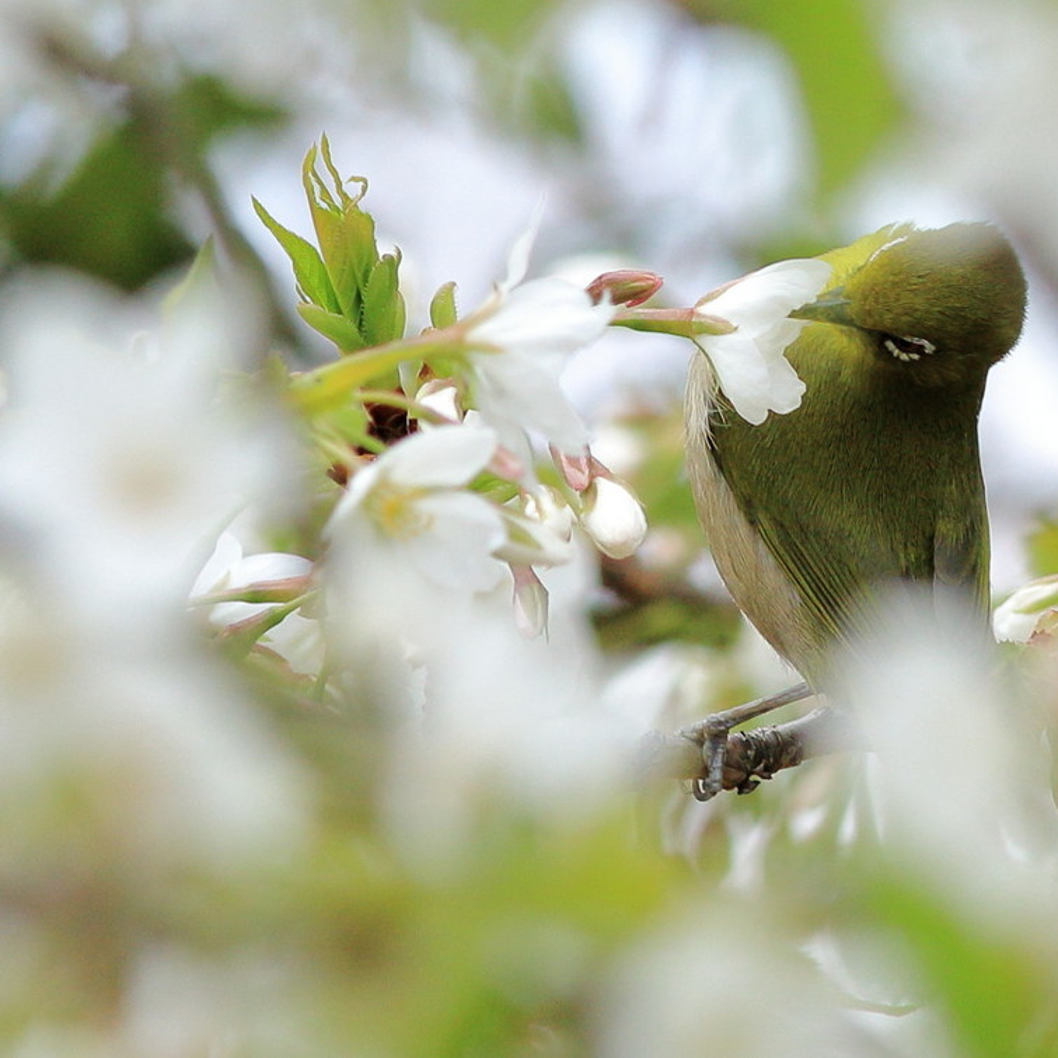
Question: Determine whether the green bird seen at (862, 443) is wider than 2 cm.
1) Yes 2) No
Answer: 1

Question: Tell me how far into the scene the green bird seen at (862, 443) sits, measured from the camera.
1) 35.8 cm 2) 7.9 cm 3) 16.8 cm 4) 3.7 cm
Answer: 1

